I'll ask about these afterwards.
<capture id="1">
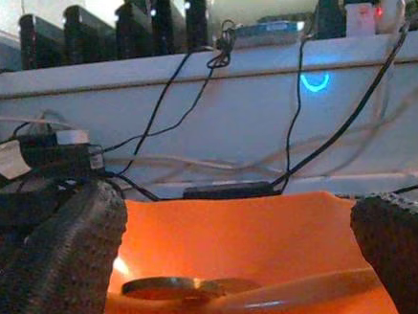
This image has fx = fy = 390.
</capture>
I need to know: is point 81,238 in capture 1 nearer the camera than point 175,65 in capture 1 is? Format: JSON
{"result": true}

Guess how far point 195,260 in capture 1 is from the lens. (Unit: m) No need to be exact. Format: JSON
{"result_m": 0.27}

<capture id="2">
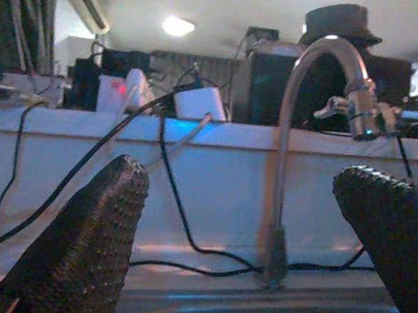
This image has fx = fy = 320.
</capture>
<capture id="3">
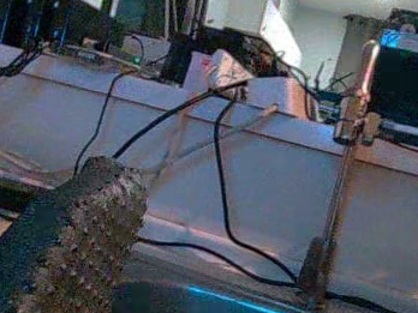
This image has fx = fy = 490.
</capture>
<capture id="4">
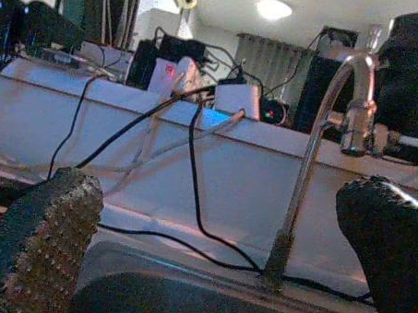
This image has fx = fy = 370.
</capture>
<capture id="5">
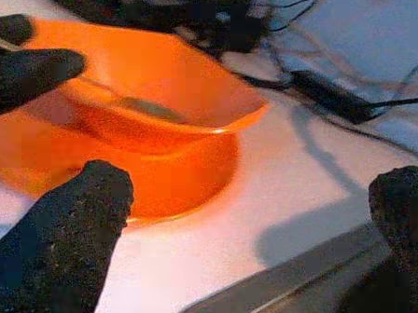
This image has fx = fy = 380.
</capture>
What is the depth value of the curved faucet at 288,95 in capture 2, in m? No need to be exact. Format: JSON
{"result_m": 0.42}

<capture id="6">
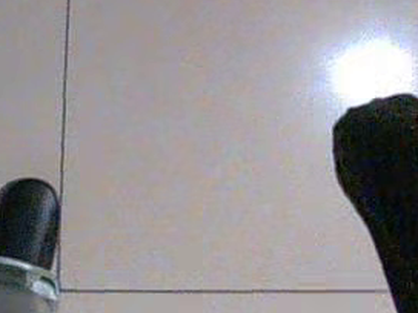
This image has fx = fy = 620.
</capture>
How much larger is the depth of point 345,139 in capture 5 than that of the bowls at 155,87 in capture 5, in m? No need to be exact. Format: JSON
{"result_m": 0.11}

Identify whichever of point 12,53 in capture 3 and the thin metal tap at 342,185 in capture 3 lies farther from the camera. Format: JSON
{"result": "point 12,53 in capture 3"}

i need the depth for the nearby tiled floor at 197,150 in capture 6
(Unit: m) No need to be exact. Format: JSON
{"result_m": 0.69}

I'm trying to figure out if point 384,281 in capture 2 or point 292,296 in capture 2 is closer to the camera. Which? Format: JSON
{"result": "point 384,281 in capture 2"}

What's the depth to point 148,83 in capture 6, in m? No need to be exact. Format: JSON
{"result_m": 0.68}

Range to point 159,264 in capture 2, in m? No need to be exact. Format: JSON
{"result_m": 0.47}

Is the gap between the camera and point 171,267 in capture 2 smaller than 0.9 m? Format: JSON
{"result": true}

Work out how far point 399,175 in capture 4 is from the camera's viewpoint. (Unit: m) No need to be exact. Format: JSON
{"result_m": 0.55}

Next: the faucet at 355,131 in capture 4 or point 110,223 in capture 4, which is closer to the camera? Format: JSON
{"result": "faucet at 355,131 in capture 4"}

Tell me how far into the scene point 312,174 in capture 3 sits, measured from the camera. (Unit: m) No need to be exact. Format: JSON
{"result_m": 0.65}

